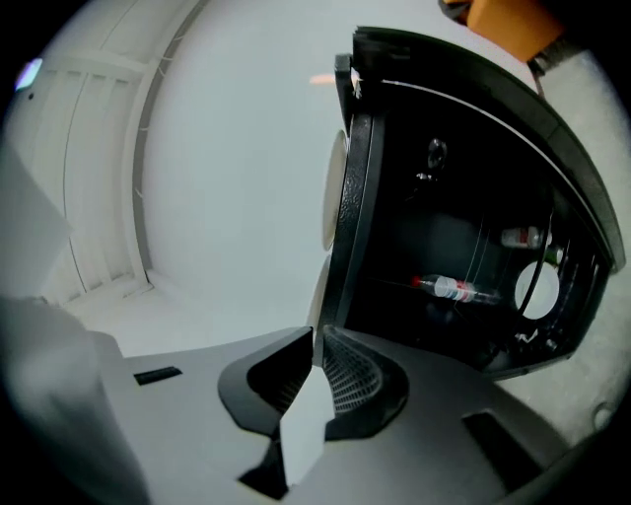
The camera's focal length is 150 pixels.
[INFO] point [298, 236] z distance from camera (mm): 549
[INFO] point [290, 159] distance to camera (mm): 480
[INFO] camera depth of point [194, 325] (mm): 679
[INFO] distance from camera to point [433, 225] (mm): 386
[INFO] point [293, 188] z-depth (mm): 507
